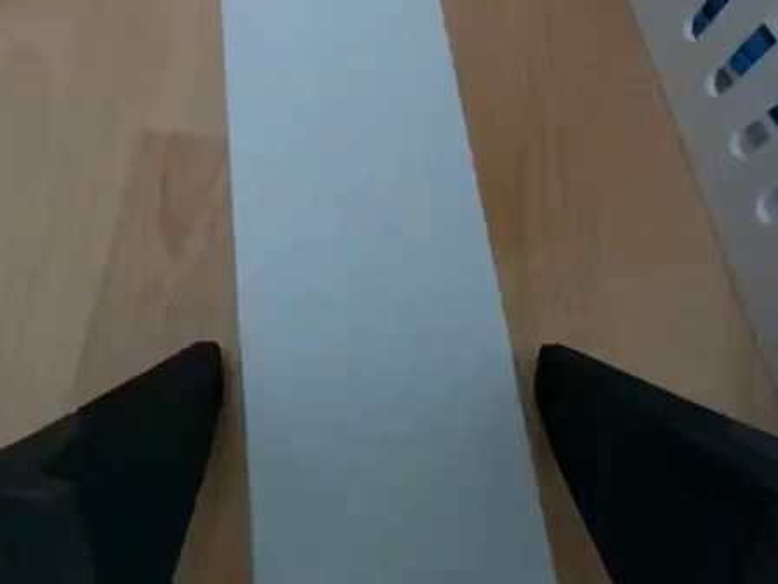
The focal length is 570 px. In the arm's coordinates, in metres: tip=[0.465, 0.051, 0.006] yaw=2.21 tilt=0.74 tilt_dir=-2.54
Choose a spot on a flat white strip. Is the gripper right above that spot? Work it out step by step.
Flat white strip: at (363, 254)
Where the gripper would land: (380, 369)
Error right in the picture ≈ -0.004 m
Error up in the picture ≈ 0.024 m
Picture right, in the arm's axes = (cos(yaw), sin(yaw)) = (cos(2.21), sin(2.21)) = (-0.597, 0.803)
Picture up, in the arm's axes = (-sin(yaw), cos(yaw)) = (-0.803, -0.597)
Move = error right * picture right + error up * picture up = -0.004 * (-0.597, 0.803) + 0.024 * (-0.803, -0.597) = (-0.017, -0.018) m
Goal = tip + move = (0.465, 0.051) + (-0.017, -0.018) = (0.448, 0.033) m
Distance to move = sqrt((-0.017)^2 + (-0.018)^2) = 0.025 m
Lined up (within 0.02 m)? 0.025 >= 0.02, so no
